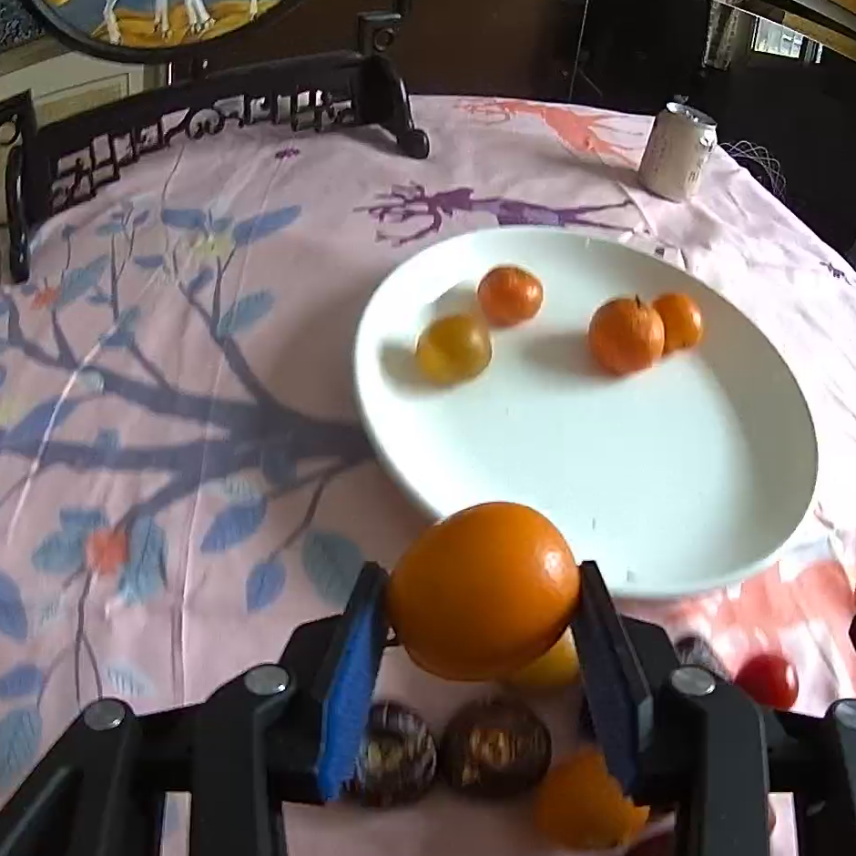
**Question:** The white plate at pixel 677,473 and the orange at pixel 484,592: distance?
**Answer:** 20.6 centimeters

